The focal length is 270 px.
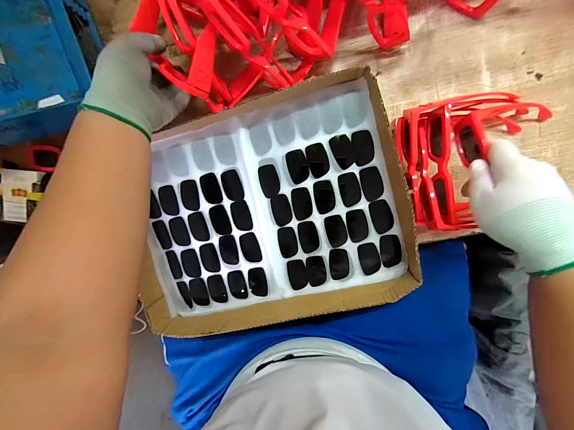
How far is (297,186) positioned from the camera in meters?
0.41

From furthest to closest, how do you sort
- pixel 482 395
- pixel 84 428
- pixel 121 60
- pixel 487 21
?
pixel 482 395 > pixel 487 21 > pixel 121 60 > pixel 84 428

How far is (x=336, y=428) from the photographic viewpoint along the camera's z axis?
255 millimetres

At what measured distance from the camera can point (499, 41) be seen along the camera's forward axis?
14.35 inches

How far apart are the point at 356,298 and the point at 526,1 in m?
0.46

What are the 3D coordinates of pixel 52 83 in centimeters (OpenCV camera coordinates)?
(-29.8, -16.7, 34.0)

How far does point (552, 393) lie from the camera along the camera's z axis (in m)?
0.25

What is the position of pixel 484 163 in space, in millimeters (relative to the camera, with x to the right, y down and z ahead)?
(223, -58, 302)

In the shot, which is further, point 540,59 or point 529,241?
point 540,59

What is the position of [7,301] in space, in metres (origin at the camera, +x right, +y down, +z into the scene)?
(-0.207, 0.064, 0.198)

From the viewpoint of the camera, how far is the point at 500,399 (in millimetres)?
476

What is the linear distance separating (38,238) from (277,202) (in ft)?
0.91

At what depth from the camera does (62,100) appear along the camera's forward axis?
34.1 cm

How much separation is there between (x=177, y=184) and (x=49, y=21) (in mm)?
248

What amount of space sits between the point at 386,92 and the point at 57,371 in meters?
0.46

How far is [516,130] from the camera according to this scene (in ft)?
1.22

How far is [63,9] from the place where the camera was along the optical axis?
34.5 centimetres

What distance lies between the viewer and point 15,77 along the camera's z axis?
34.1 cm

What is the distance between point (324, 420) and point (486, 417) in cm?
48.9

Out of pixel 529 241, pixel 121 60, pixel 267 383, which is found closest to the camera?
pixel 529 241

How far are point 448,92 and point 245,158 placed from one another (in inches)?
12.06

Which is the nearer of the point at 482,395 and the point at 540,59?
the point at 540,59

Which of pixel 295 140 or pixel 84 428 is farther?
pixel 295 140
